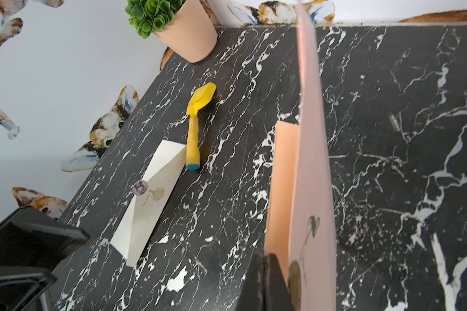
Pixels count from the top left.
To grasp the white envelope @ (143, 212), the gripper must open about 5.2 cm.
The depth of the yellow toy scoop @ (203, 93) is 48.6 cm.
